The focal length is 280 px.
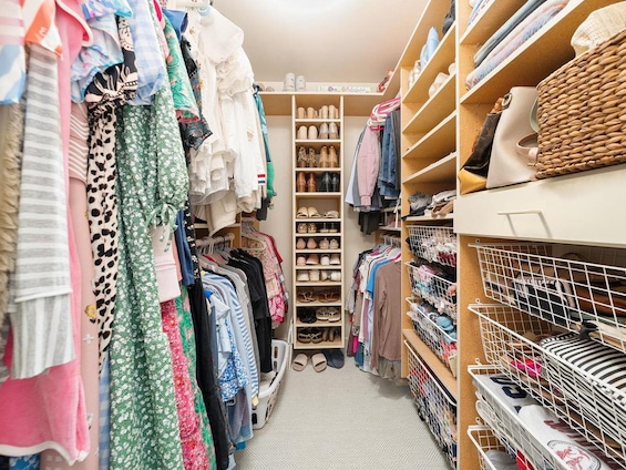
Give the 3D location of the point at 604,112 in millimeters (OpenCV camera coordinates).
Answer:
(481, -202, 431)

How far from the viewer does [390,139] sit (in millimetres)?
1848

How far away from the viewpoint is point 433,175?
146cm

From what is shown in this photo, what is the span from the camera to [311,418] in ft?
5.25

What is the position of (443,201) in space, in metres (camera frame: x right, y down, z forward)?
(0.60, -0.15, 1.24)

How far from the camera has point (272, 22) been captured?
174 cm

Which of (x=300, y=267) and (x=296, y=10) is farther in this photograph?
(x=300, y=267)

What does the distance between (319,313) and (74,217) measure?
2.01 m

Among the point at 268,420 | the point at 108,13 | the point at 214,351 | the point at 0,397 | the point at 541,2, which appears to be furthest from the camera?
the point at 268,420

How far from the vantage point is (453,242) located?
1.12 metres

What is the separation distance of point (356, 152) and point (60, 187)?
198 centimetres

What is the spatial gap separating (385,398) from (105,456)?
1579 millimetres

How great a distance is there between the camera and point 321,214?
237 centimetres

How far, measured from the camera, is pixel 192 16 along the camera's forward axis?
106 cm

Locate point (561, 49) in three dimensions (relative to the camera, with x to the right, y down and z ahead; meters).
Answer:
(0.65, -0.48, 0.69)

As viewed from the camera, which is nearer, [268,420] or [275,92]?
[268,420]

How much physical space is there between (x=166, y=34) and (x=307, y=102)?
1662 millimetres

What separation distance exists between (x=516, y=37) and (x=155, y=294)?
1.13m

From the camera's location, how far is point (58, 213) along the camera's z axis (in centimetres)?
44

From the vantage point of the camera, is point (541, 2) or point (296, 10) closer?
point (541, 2)

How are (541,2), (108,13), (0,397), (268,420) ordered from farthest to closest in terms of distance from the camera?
1. (268,420)
2. (541,2)
3. (108,13)
4. (0,397)

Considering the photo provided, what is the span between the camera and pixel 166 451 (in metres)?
0.62

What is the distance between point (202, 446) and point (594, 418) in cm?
90
